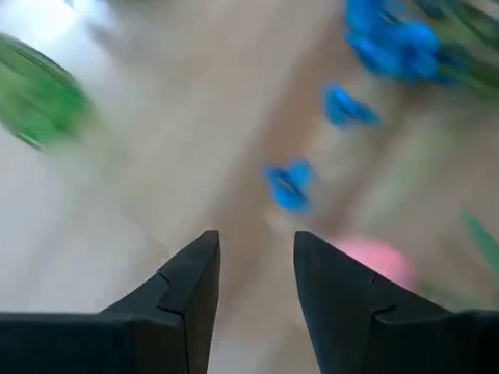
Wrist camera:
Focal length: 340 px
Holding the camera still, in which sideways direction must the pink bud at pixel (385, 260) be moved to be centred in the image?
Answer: left
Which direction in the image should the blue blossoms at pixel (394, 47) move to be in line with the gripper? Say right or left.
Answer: left
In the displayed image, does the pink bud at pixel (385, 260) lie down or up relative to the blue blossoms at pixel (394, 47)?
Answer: down
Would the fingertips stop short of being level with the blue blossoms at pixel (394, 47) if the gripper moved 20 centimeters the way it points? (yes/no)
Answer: no
